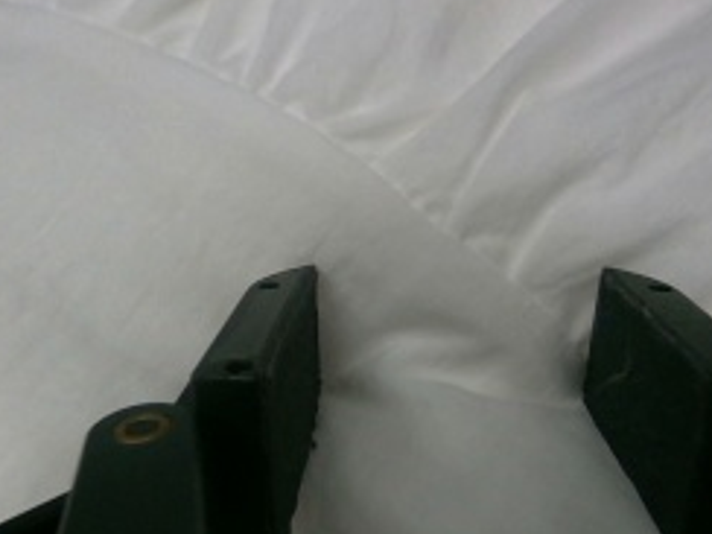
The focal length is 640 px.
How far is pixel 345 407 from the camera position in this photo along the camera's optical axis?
133 millimetres

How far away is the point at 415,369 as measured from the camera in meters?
0.138

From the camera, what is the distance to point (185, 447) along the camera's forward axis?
0.068 meters

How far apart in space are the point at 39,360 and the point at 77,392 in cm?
1.7

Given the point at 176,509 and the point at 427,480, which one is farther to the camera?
the point at 427,480

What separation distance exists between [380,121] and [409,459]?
96 mm

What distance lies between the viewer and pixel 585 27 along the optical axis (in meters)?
0.173

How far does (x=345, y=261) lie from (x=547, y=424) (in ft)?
0.207

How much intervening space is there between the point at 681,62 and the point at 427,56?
0.067 m

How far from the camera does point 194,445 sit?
69 mm

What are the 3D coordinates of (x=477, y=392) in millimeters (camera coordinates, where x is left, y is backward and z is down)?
(-26, -132, 27)

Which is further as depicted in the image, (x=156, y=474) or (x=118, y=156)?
(x=118, y=156)

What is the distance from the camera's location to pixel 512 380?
0.434 feet

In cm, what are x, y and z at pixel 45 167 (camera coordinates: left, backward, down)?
(9.1, -19.3, -2.9)

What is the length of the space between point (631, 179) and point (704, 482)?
94mm

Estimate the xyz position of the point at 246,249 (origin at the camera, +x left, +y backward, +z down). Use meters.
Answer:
(0.028, -0.167, -0.004)

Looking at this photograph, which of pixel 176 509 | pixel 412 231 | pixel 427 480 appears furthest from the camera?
pixel 412 231

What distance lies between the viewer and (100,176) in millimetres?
188

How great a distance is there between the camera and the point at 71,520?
0.187ft

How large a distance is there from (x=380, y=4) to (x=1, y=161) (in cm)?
12.2

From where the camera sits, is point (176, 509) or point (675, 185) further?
point (675, 185)

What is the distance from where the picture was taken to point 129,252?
0.571ft

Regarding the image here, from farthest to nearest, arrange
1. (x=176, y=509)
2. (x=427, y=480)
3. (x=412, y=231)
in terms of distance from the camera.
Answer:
1. (x=412, y=231)
2. (x=427, y=480)
3. (x=176, y=509)
